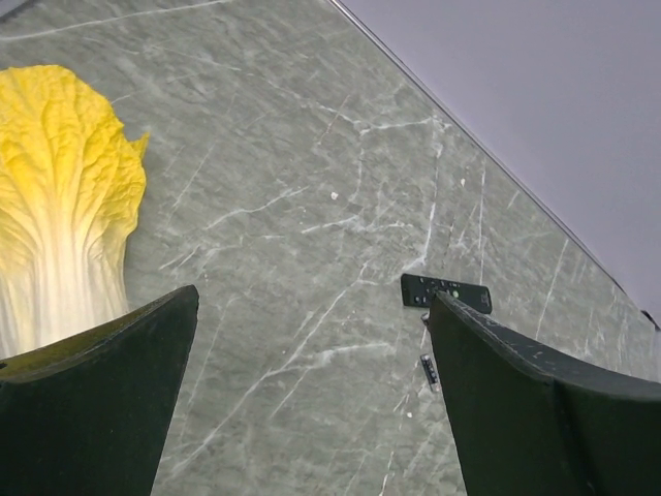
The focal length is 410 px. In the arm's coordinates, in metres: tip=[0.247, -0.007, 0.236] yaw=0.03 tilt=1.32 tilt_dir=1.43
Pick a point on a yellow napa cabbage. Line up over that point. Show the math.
Yellow napa cabbage: at (62, 196)
Going straight down, the gripper lands at: (165, 359)
Error right in the picture ≈ -0.093 m
Error up in the picture ≈ 0.078 m
Picture right, in the arm's axes = (cos(yaw), sin(yaw)) = (cos(0.03), sin(0.03)) = (1.000, 0.030)
Picture up, in the arm's axes = (-sin(yaw), cos(yaw)) = (-0.030, 1.000)
Move = error right × picture right + error up × picture up = -0.093 × (1.000, 0.030) + 0.078 × (-0.030, 1.000) = (-0.095, 0.075) m
Goal = tip + move = (0.247, -0.007) + (-0.095, 0.075) = (0.152, 0.068) m
Distance to move = √((-0.095)² + 0.075²) = 0.121 m
Lined up before moving (within 0.02 m)? 0.121 ≥ 0.02, so no
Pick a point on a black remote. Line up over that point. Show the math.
Black remote: at (470, 293)
Going straight down, the gripper lands at: (165, 359)
Error right in the picture ≈ 0.363 m
Error up in the picture ≈ 0.110 m
Picture right, in the arm's axes = (cos(yaw), sin(yaw)) = (cos(0.03), sin(0.03)) = (1.000, 0.030)
Picture up, in the arm's axes = (-sin(yaw), cos(yaw)) = (-0.030, 1.000)
Move = error right × picture right + error up × picture up = 0.363 × (1.000, 0.030) + 0.110 × (-0.030, 1.000) = (0.360, 0.121) m
Goal = tip + move = (0.247, -0.007) + (0.360, 0.121) = (0.607, 0.114) m
Distance to move = √(0.360² + 0.121²) = 0.380 m
Lined up before moving (within 0.02 m)? 0.380 ≥ 0.02, so no
